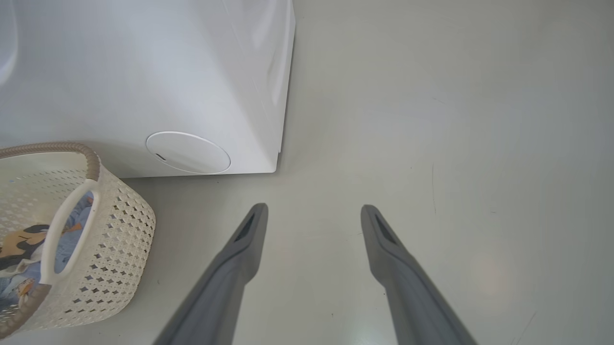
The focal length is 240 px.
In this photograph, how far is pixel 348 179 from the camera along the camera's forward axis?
336mm

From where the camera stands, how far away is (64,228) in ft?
0.95

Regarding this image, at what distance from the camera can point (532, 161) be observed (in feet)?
1.01

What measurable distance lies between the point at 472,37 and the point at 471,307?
480 millimetres

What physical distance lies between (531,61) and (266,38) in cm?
46.2

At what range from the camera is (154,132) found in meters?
0.27

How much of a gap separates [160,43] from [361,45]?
1.347ft

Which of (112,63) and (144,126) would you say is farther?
(144,126)

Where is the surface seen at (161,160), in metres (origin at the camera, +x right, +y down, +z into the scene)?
(-0.204, -0.017, 0.329)

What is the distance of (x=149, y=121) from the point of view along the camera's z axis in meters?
0.26

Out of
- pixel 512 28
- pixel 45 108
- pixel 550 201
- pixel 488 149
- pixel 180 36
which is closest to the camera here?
pixel 180 36

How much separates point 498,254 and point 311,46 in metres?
0.48

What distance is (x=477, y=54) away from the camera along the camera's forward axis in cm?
42.3

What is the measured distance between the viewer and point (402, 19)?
503 millimetres

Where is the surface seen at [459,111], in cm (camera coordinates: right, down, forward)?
(24.3, -9.6, 36.7)

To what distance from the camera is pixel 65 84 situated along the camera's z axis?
21.0cm

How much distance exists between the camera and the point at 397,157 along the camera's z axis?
343 mm

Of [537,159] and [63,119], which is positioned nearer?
[63,119]

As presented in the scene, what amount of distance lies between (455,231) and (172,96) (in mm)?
344

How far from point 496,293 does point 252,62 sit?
1.170 feet

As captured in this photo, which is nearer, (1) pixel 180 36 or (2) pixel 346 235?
(1) pixel 180 36

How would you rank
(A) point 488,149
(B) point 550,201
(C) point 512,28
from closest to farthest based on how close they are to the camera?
(B) point 550,201 < (A) point 488,149 < (C) point 512,28

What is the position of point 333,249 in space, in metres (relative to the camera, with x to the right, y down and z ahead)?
(0.033, 0.096, 0.291)
